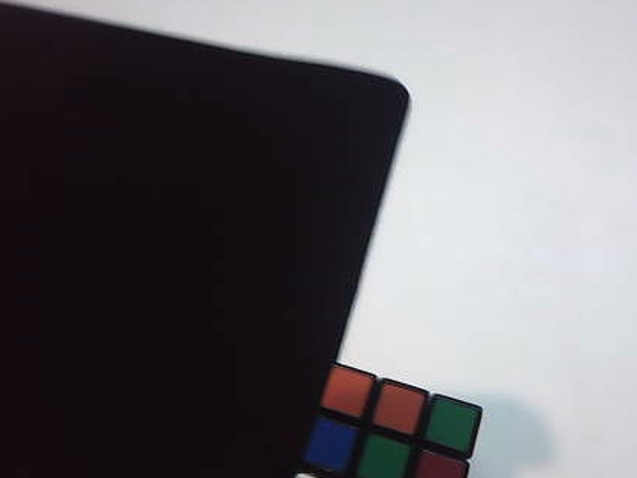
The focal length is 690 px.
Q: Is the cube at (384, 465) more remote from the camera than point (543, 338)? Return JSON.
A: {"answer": false}
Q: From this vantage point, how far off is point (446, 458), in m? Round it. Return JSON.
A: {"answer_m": 0.23}
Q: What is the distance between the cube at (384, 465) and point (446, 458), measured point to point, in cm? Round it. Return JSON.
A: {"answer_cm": 2}
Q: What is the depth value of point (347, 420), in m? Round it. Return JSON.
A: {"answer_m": 0.24}
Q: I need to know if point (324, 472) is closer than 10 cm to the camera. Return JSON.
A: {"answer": false}
